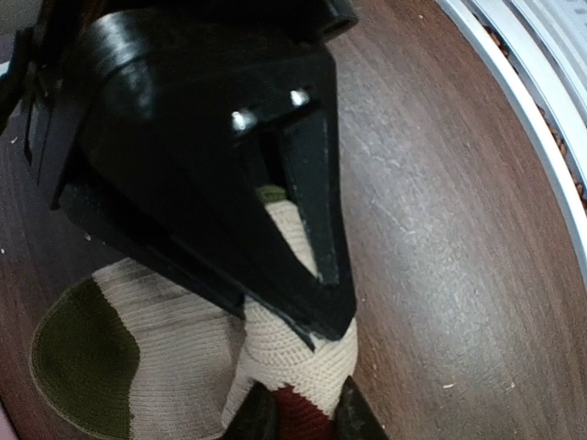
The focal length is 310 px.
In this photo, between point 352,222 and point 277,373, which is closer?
point 277,373

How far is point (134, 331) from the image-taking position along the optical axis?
0.106 meters

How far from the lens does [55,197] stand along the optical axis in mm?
61

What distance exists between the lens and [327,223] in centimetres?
7.8

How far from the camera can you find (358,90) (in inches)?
4.56

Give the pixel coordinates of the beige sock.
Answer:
(184,368)

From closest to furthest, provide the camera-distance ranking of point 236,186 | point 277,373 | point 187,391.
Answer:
point 236,186 < point 277,373 < point 187,391

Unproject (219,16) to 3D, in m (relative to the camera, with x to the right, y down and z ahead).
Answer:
(-0.014, -0.037, 0.043)

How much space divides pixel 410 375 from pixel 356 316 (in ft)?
0.110

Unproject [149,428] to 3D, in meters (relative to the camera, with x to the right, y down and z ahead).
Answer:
(-0.059, 0.078, 0.093)

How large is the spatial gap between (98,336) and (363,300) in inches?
4.07

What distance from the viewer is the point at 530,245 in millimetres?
107

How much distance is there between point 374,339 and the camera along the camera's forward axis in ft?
0.354

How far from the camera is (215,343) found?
0.102 metres

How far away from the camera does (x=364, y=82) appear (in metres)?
0.116

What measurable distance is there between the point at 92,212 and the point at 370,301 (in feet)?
0.307

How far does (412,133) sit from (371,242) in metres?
0.047

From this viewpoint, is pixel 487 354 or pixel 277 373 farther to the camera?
pixel 487 354
